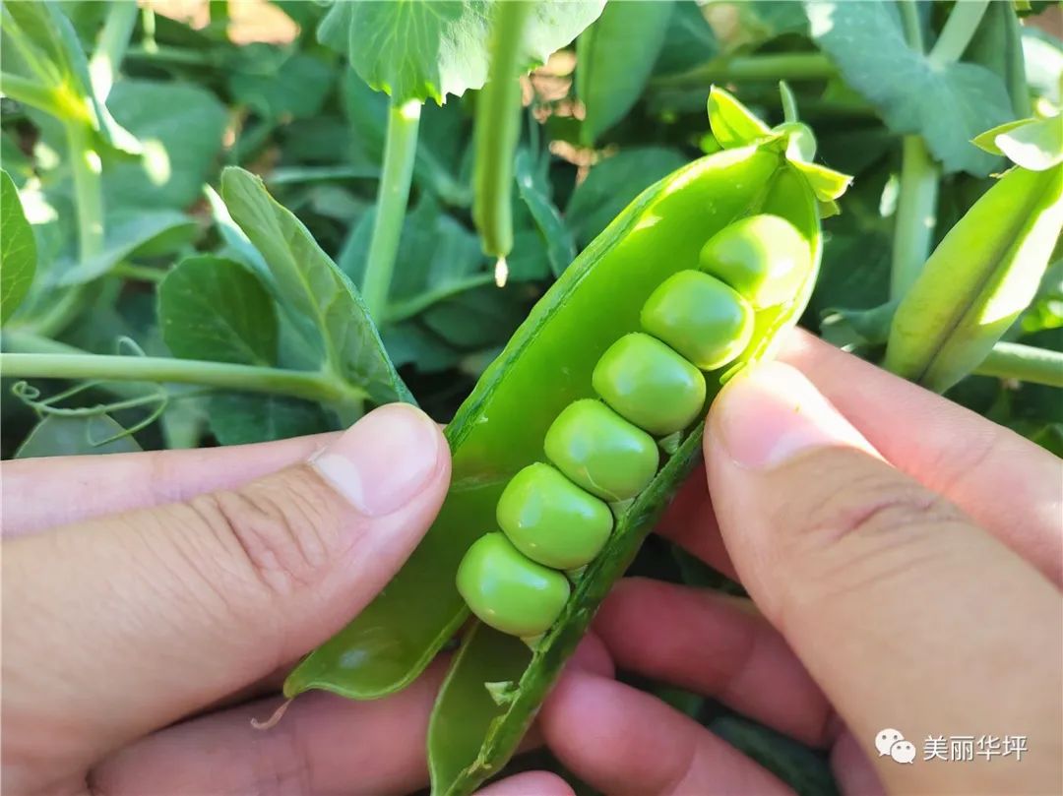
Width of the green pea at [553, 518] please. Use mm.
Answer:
11 mm
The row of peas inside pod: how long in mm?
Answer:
48 mm
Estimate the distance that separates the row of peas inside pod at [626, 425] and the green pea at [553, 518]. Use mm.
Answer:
11 mm
